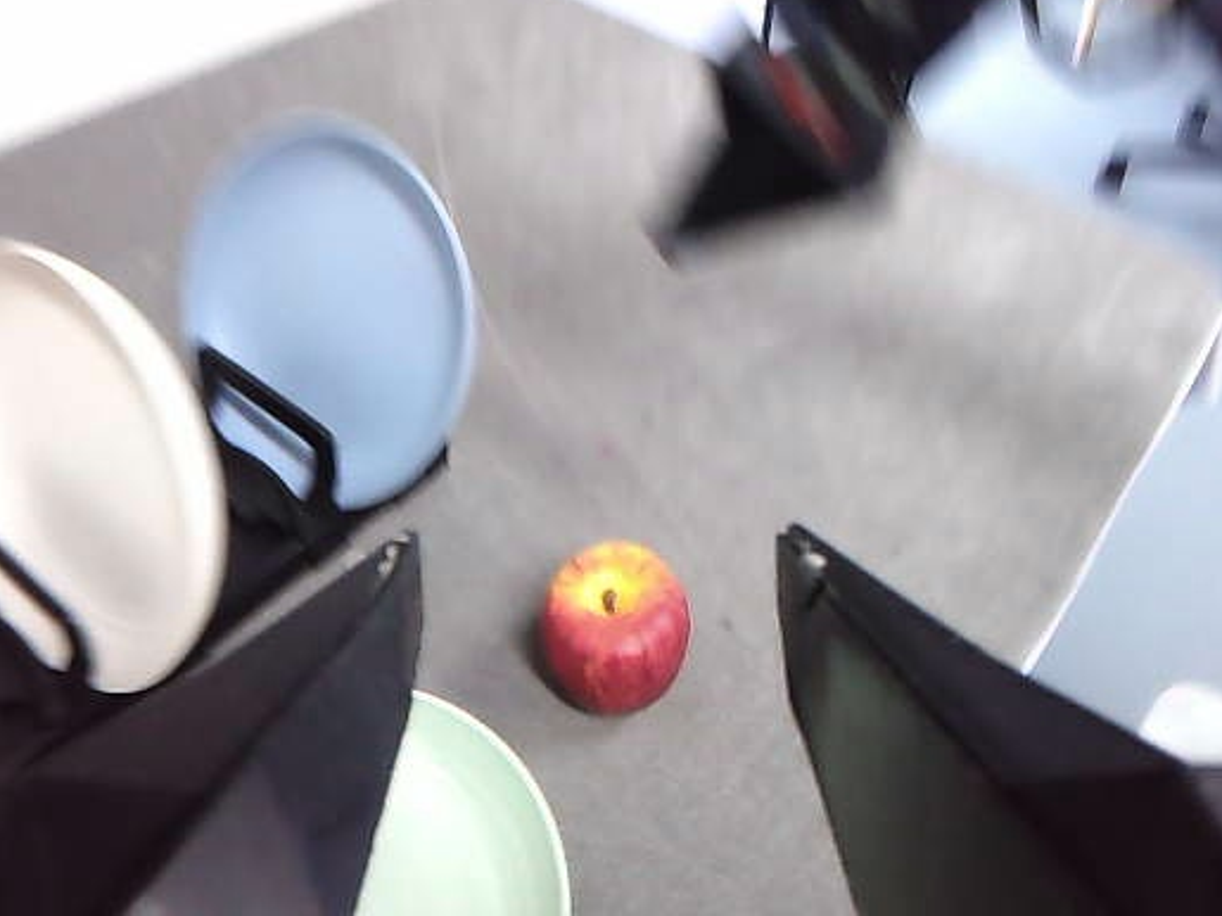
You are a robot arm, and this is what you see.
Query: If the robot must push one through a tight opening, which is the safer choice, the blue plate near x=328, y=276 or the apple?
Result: the apple
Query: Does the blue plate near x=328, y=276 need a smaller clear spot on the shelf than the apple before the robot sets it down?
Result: no
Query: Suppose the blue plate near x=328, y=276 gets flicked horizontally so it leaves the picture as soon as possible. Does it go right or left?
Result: left
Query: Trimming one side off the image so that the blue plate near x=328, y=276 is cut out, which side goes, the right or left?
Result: left
